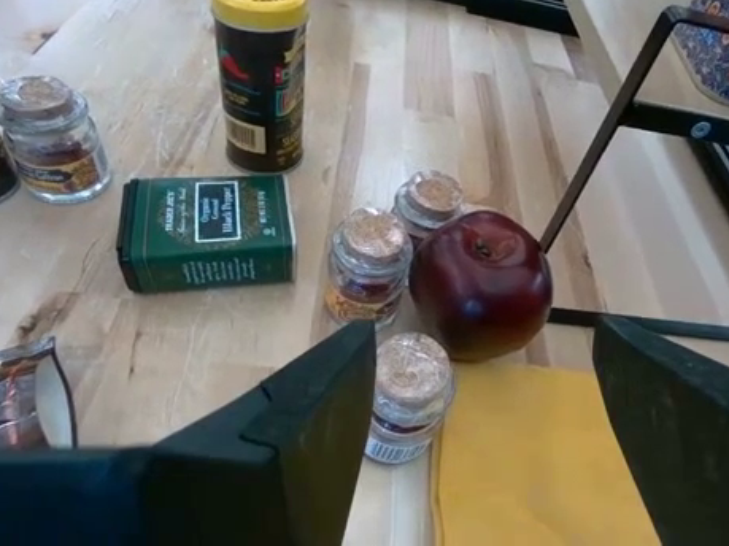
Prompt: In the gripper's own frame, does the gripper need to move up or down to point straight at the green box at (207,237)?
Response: Down

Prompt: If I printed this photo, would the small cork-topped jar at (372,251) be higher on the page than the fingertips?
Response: Yes

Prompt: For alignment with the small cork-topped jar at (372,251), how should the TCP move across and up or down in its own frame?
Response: Left 40 millimeters and down 25 millimeters

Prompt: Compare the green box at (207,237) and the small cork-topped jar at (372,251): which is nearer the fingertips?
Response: The small cork-topped jar

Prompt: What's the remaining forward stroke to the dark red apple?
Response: ~115 millimeters

